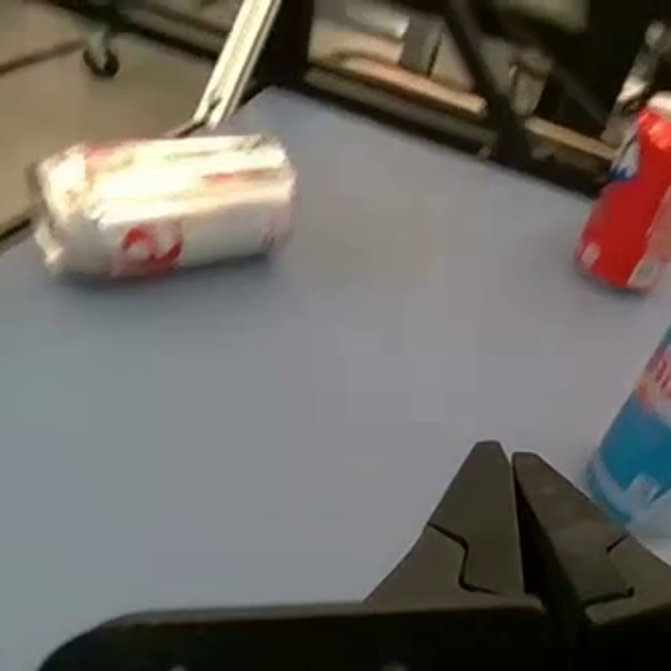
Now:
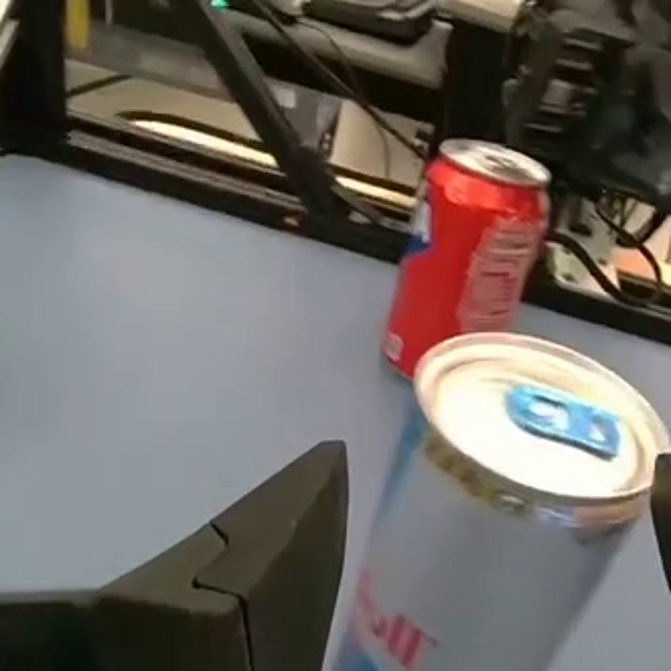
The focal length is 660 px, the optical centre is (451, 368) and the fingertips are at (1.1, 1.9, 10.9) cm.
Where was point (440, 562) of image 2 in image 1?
out of view
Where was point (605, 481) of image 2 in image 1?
out of view
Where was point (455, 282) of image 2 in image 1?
[650, 209]
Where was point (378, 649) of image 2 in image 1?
[666, 406]
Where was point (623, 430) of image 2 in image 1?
out of view
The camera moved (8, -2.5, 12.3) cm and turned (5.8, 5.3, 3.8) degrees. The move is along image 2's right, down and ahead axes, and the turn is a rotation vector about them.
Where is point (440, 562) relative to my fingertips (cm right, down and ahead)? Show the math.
Match in image 1: out of view, so can't triangulate
Estimated depth ≈ 12.5 cm
Right of the camera = (x - centre x) × depth / focal length = (440 - 451) × 12.5 / 660 = -0.2 cm
Down from the camera = (y - centre y) × depth / focal length = (562 - 368) × 12.5 / 660 = 3.7 cm
Offset = (right, down, depth) - fingertips = (-0.2, 3.7, 12.5) - (1.1, 1.9, 10.9) = (-1.3, 1.8, 1.6) cm
Between the fingers? no
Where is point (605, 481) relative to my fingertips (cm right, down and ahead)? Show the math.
Match in image 1: out of view, so can't triangulate
Estimated depth ≈ 11.6 cm
Right of the camera = (x - centre x) × depth / focal length = (605 - 451) × 11.6 / 660 = 2.7 cm
Down from the camera = (y - centre y) × depth / focal length = (481 - 368) × 11.6 / 660 = 2.0 cm
Offset = (right, down, depth) - fingertips = (2.7, 2.0, 11.6) - (1.1, 1.9, 10.9) = (1.6, 0.1, 0.7) cm
Between the fingers? maybe
